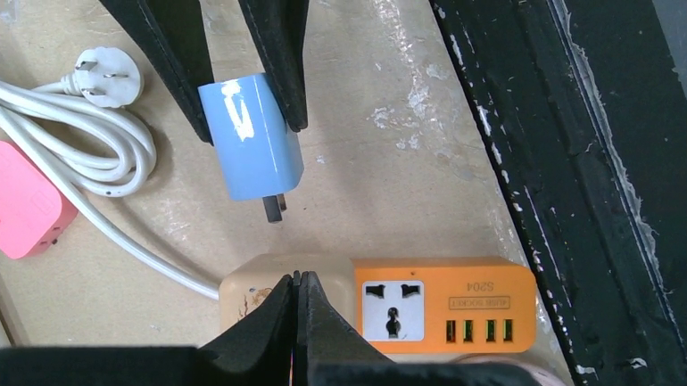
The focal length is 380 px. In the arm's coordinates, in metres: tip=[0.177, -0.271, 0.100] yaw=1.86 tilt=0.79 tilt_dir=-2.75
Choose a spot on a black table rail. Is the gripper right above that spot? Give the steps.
Black table rail: at (561, 178)
Going straight down, the gripper lands at: (322, 246)
Gap right in the image ≈ 0.145 m
Gap up in the image ≈ 0.043 m
Image right, in the arm's axes = (cos(yaw), sin(yaw)) = (cos(1.86), sin(1.86)) = (-0.285, 0.958)
Image up, in the arm's axes = (-sin(yaw), cos(yaw)) = (-0.958, -0.285)
Move = gap right · image right + gap up · image up = 0.145 · (-0.285, 0.958) + 0.043 · (-0.958, -0.285) = (-0.083, 0.127) m
Goal = tip + move = (0.177, -0.271) + (-0.083, 0.127) = (0.094, -0.144) m
Length of the move = √((-0.083)² + 0.127²) = 0.152 m
Lined up (within 0.02 m)? 0.152 ≥ 0.02, so no
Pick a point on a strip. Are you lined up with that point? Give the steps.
Strip: at (446, 307)
Going straight down, the gripper lands at: (322, 246)
Gap right in the image ≈ 0.072 m
Gap up in the image ≈ -0.029 m
Image right, in the arm's axes = (cos(yaw), sin(yaw)) = (cos(1.86), sin(1.86)) = (-0.285, 0.958)
Image up, in the arm's axes = (-sin(yaw), cos(yaw)) = (-0.958, -0.285)
Move = gap right · image right + gap up · image up = 0.072 · (-0.285, 0.958) + (-0.029) · (-0.958, -0.285) = (0.007, 0.077) m
Goal = tip + move = (0.177, -0.271) + (0.007, 0.077) = (0.184, -0.194) m
Length of the move = √(0.007² + 0.077²) = 0.077 m
Lined up (within 0.02 m)? 0.077 ≥ 0.02, so no
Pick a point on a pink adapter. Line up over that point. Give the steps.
Pink adapter: at (8, 209)
Going straight down, the gripper lands at: (322, 246)
Gap right in the image ≈ -0.192 m
Gap up in the image ≈ 0.023 m
Image right, in the arm's axes = (cos(yaw), sin(yaw)) = (cos(1.86), sin(1.86)) = (-0.285, 0.958)
Image up, in the arm's axes = (-sin(yaw), cos(yaw)) = (-0.958, -0.285)
Move = gap right · image right + gap up · image up = -0.192 · (-0.285, 0.958) + 0.023 · (-0.958, -0.285) = (0.033, -0.190) m
Goal = tip + move = (0.177, -0.271) + (0.033, -0.190) = (0.210, -0.461) m
Length of the move = √(0.033² + (-0.190)²) = 0.193 m
Already lined up (within 0.02 m)? 0.193 ≥ 0.02, so no
